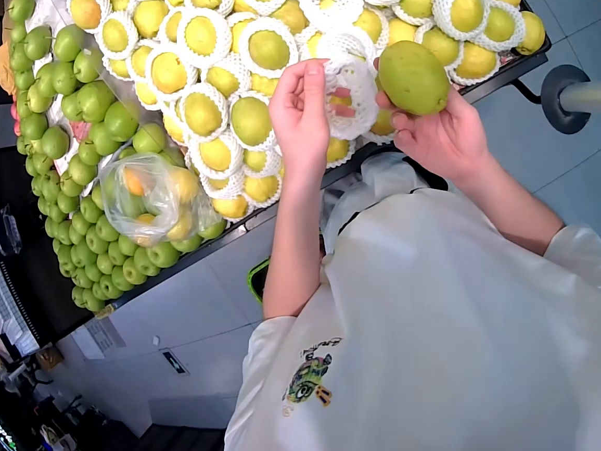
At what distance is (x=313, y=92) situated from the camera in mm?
303

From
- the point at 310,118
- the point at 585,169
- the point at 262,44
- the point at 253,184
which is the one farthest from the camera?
the point at 585,169

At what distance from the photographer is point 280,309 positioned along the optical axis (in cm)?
44.5

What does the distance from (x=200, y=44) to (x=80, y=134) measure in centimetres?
45.7

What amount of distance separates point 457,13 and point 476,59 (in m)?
0.103

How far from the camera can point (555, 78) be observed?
34.5 centimetres

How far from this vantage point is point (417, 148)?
31.1 centimetres

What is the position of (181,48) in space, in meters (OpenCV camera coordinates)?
(-0.194, -0.260, 0.415)

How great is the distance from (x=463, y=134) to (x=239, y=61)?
0.335 metres

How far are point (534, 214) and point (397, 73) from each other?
0.273 metres

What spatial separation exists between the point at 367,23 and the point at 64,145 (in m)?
0.759

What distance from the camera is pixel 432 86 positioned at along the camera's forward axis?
0.237 m

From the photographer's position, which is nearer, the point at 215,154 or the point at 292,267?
the point at 292,267

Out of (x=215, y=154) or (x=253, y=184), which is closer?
(x=215, y=154)

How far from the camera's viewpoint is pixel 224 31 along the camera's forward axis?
402 millimetres

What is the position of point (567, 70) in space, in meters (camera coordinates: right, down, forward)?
(0.421, -0.234, 0.329)

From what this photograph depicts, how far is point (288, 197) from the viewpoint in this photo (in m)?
0.363

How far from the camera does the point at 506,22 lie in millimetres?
341

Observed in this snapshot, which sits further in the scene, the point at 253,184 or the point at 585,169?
the point at 585,169

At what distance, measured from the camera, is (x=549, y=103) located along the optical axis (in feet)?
1.188

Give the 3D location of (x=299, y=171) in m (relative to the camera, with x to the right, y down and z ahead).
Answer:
(-0.002, -0.057, 0.340)

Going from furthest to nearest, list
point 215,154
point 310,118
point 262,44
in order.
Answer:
point 215,154, point 262,44, point 310,118

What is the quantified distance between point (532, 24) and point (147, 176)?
0.740 meters
